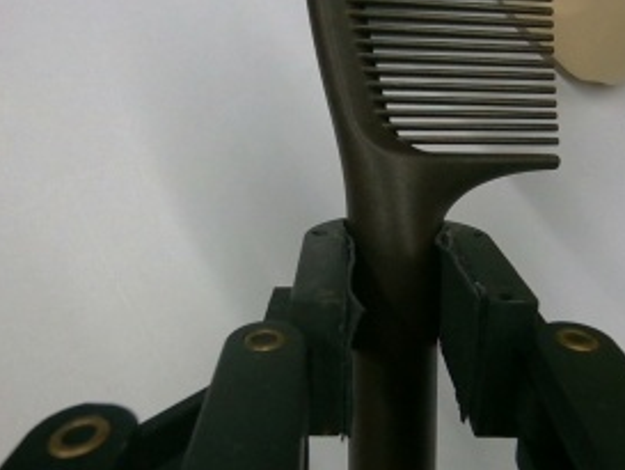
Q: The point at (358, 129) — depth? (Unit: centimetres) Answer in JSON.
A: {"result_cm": 8.0}
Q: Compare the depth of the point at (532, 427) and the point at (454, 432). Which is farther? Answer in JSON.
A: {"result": "point at (454, 432)"}
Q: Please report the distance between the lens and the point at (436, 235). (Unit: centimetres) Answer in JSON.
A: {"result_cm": 8.1}
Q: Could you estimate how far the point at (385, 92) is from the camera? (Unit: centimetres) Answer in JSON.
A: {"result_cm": 8.0}
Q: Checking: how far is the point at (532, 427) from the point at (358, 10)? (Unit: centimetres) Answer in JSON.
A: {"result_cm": 6.7}
